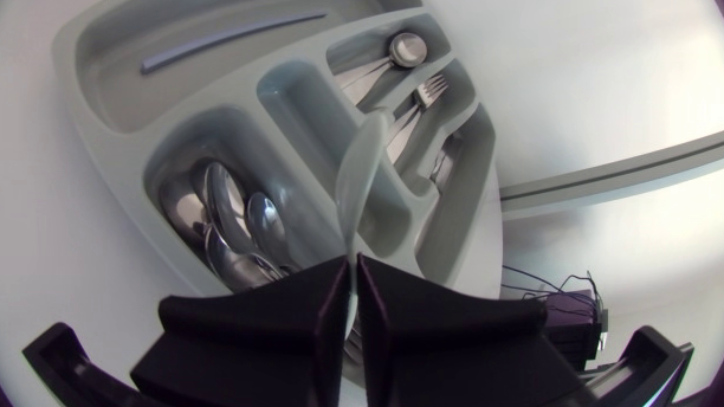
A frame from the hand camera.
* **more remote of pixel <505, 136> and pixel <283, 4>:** pixel <505, 136>
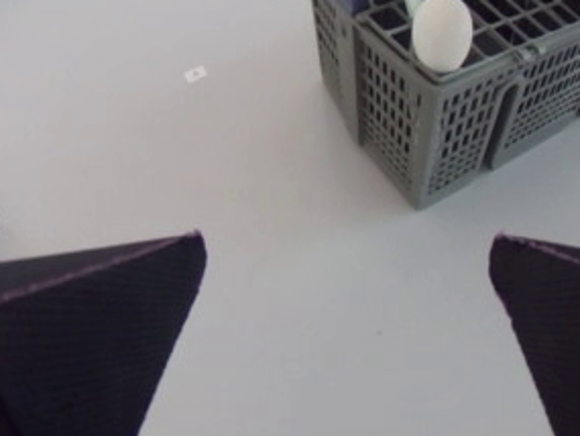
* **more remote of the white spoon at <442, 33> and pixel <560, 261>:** the white spoon at <442, 33>
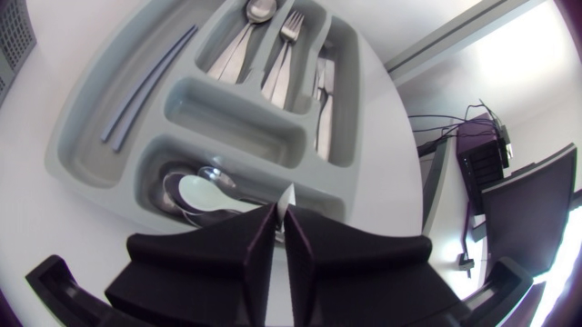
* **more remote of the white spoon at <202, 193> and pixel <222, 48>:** pixel <222, 48>
